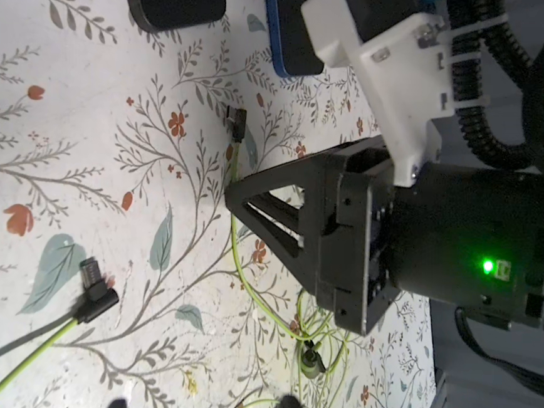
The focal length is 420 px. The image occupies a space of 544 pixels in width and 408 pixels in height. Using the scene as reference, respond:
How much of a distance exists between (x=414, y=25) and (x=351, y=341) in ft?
1.017

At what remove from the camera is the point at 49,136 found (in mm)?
157

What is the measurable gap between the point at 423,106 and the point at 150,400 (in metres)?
0.178

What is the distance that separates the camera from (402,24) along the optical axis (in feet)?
0.561

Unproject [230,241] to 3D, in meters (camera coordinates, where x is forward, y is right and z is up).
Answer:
(0.262, -0.027, -0.021)

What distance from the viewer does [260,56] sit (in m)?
0.290

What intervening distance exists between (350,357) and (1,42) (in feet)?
1.240

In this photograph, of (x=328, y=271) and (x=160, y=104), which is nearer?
(x=328, y=271)

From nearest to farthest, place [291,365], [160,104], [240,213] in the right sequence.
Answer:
1. [160,104]
2. [240,213]
3. [291,365]

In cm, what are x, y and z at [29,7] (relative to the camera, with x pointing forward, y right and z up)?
(14.9, -9.5, 7.3)

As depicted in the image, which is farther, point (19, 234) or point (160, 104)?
point (160, 104)

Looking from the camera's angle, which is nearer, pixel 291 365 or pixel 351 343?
pixel 291 365

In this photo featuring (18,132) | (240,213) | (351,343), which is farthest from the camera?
(351,343)

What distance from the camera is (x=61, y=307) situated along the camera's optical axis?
0.164m

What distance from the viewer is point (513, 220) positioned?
167mm

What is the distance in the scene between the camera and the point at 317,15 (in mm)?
180

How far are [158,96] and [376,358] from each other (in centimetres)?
37.3

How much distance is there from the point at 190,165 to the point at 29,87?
0.097 metres

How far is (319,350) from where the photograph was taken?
1.190 feet

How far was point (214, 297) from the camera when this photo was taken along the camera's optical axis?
9.79 inches

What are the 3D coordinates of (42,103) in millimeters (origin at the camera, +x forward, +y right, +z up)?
(155, -92, 38)

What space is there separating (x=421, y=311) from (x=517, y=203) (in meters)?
0.492

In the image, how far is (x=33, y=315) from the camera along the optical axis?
154 millimetres
